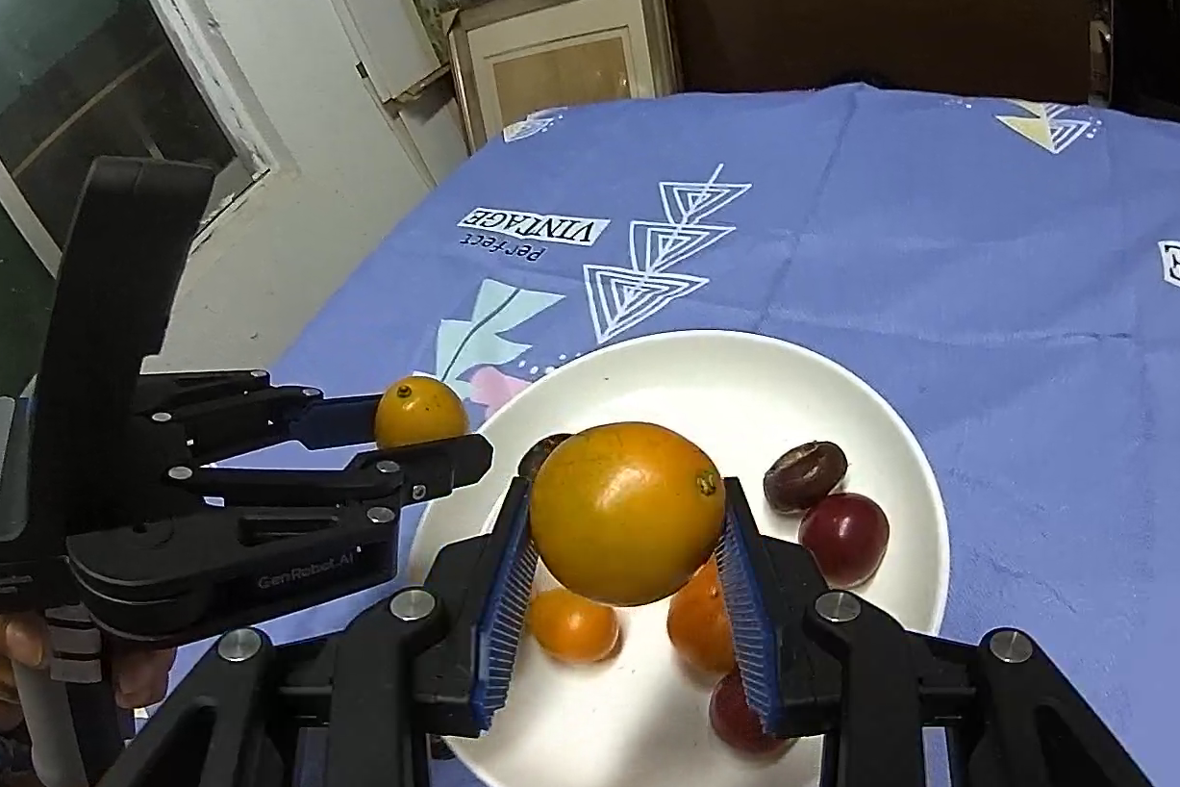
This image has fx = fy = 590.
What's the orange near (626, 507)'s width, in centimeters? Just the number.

3.6

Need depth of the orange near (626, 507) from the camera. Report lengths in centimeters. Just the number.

10.1

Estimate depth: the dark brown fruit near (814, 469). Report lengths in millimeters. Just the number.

246

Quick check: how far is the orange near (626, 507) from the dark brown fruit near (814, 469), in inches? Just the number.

6.6

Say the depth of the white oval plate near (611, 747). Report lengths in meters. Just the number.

0.214

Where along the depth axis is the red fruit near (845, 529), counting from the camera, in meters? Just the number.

0.219

